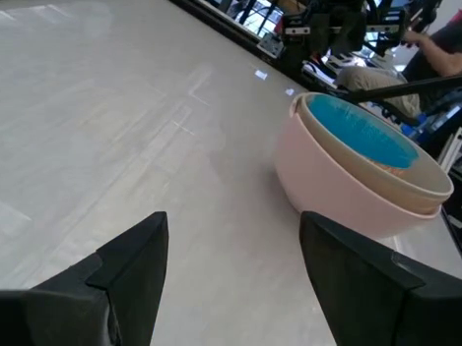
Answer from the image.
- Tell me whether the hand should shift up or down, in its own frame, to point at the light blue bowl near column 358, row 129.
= down
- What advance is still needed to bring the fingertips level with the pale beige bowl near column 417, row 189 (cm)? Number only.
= 13.5
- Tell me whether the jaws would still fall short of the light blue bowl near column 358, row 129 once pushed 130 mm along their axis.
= Yes.
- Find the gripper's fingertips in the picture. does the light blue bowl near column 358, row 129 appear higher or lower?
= Higher.
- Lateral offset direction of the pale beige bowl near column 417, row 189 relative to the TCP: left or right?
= right
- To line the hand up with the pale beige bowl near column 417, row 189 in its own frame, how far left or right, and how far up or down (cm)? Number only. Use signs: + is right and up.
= 15.8, -4.4
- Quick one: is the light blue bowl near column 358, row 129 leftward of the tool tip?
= No.
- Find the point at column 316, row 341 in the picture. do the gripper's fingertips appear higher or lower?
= Higher.
